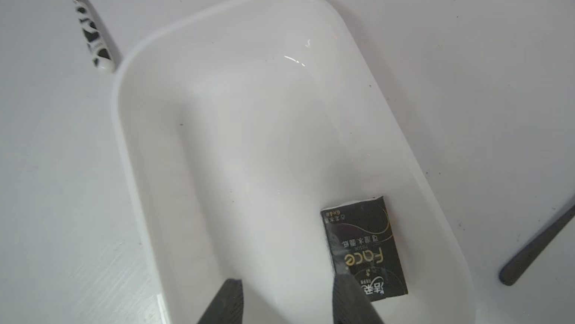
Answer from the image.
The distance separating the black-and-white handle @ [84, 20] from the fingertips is 29.6 cm.
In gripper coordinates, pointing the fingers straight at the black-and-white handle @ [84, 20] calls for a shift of 18.9 cm left and 7.5 cm up.
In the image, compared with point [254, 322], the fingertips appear higher.
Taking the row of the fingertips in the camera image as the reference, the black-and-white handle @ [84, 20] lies above it.
